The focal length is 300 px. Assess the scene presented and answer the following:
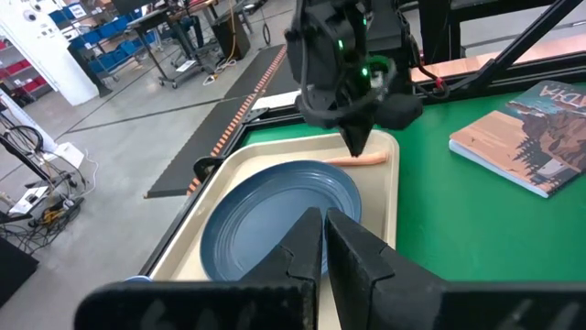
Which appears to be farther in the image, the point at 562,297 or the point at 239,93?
the point at 239,93

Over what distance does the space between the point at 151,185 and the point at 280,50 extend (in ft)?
9.831

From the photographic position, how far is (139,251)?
209.3cm

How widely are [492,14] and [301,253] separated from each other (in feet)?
3.981

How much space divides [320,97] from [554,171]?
34.2 cm

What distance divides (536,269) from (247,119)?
701 mm

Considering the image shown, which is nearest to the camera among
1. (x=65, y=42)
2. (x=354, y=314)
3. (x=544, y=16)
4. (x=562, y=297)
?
(x=562, y=297)

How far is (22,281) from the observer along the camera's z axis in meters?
2.221

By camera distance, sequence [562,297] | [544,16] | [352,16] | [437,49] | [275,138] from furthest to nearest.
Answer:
[437,49]
[275,138]
[544,16]
[352,16]
[562,297]

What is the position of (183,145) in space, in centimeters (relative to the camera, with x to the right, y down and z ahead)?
(-120.9, -24.6, 319.2)

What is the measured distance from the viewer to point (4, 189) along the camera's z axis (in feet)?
11.341

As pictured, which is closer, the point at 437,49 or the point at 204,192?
the point at 204,192

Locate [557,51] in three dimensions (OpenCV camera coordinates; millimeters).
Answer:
(559, -248, 627)

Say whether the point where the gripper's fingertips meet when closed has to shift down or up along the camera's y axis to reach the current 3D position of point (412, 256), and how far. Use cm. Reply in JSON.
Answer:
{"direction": "down", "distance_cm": 9.4}

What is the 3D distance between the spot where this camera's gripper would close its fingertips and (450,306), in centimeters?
7.5

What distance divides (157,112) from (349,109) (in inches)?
178.30

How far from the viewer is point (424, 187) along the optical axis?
0.464 m

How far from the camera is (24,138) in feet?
9.722

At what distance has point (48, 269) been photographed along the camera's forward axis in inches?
89.82

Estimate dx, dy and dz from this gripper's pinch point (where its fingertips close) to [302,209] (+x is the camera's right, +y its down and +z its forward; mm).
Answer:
(1, 50, 390)

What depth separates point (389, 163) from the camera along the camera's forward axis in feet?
1.693

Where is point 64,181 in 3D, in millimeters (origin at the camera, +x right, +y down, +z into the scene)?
(-2541, 142, 3224)

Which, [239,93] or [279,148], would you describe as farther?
[239,93]

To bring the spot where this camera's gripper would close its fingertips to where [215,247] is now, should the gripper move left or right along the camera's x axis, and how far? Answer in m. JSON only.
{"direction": "left", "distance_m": 0.138}

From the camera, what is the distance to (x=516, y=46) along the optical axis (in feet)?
1.798

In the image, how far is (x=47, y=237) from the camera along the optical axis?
8.657ft

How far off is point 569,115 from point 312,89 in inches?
17.43
